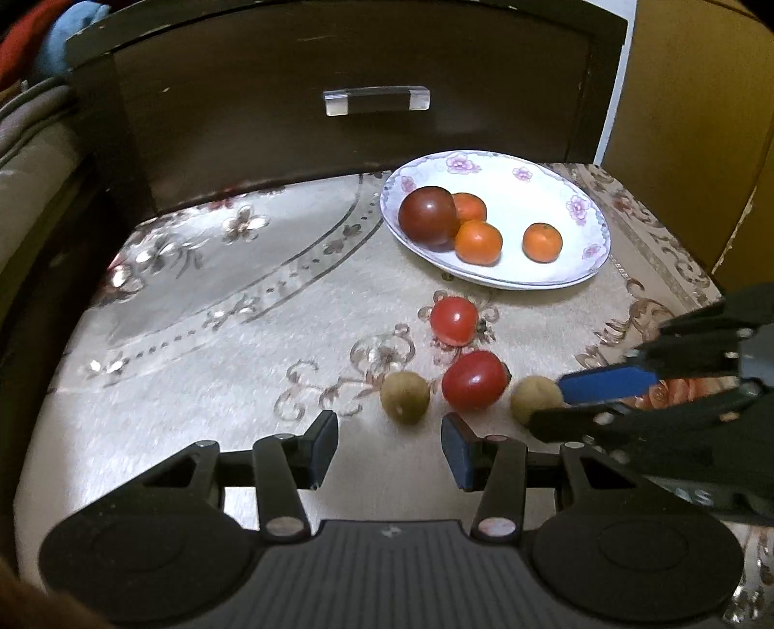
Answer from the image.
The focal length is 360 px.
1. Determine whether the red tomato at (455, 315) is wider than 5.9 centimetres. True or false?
false
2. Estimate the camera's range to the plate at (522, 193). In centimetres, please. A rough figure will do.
The camera is 29 centimetres from the plate at (522, 193).
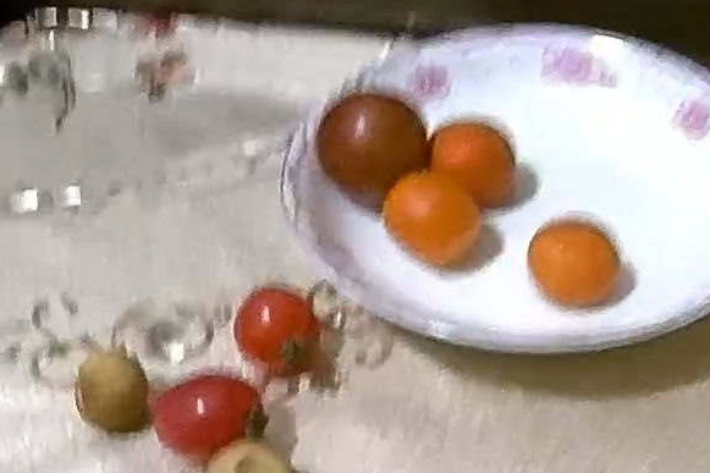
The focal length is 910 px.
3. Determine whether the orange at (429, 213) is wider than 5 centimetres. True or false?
false
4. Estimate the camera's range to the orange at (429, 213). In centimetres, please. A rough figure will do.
The camera is 30 centimetres from the orange at (429, 213).
